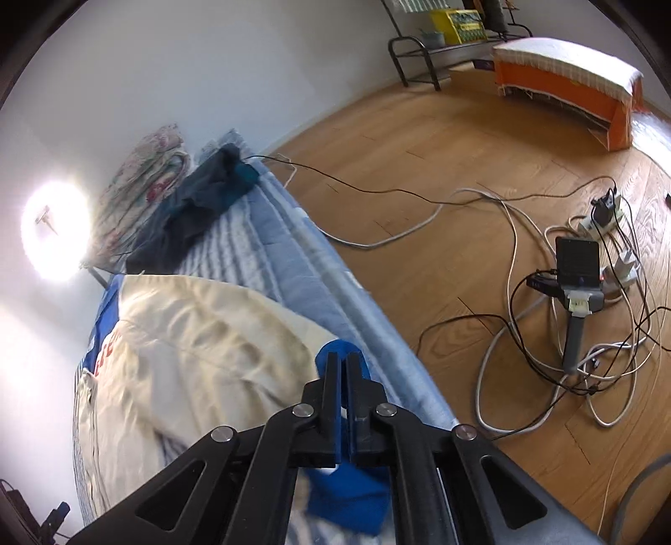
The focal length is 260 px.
[request] In this picture, how far from the camera is the point at (170, 155)? Give it in cm.
[reply] 80 cm
[request] what depth is the point at (282, 158) at
Give it in cm.
[reply] 121 cm
[request] I want to know how far the point at (416, 121) is from the camera. Give it in cm.
[reply] 89 cm
[request] Guess how far the point at (312, 103) is from the lens. Give it in cm.
[reply] 128 cm
[request] If I'm looking through this camera, how far away is the point at (438, 114)? Give it in cm.
[reply] 86 cm
[request] how far the point at (546, 219) from the point at (438, 114)
Give it in cm.
[reply] 74 cm
